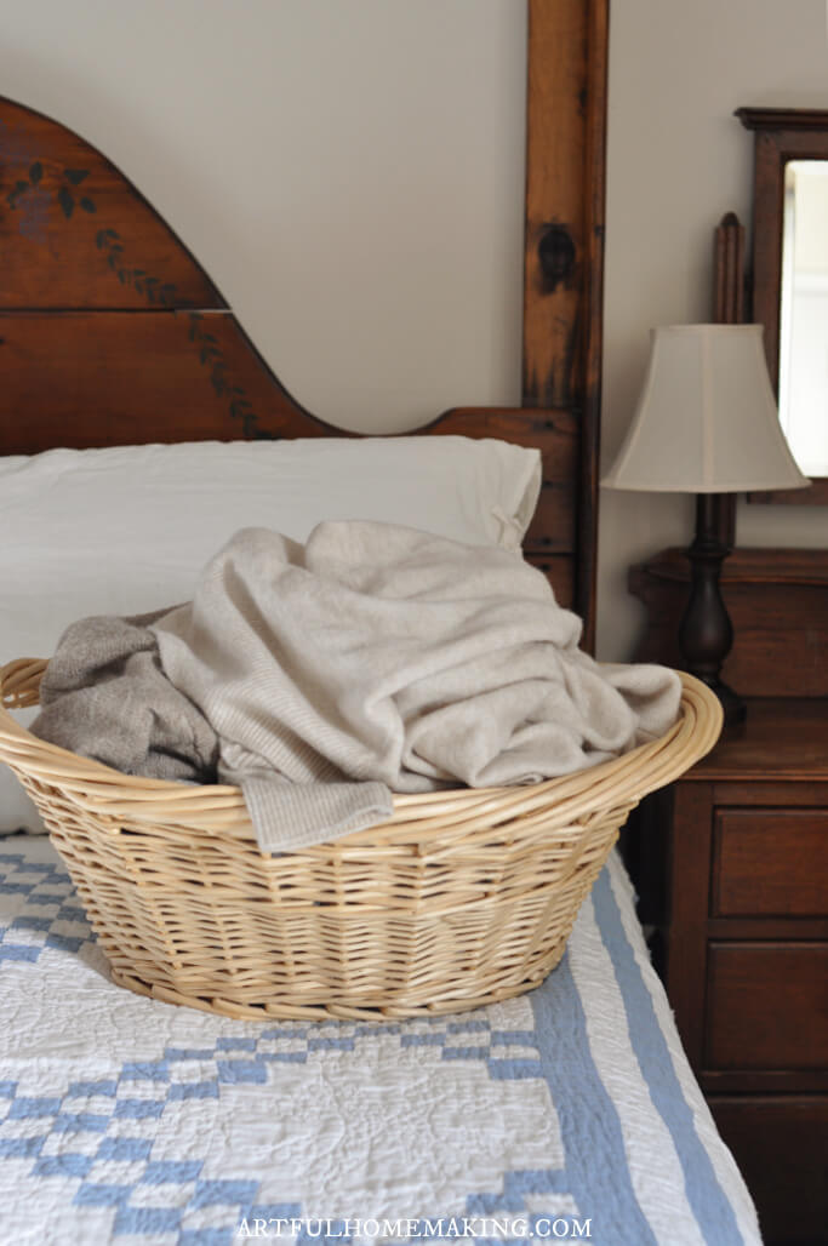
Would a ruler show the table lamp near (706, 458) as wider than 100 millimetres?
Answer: Yes
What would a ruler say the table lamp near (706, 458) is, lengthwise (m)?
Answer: 0.514 metres
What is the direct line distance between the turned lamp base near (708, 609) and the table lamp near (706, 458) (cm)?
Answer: 20.8 centimetres
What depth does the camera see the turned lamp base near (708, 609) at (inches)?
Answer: 93.0 inches
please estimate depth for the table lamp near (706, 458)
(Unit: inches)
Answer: 89.8 inches
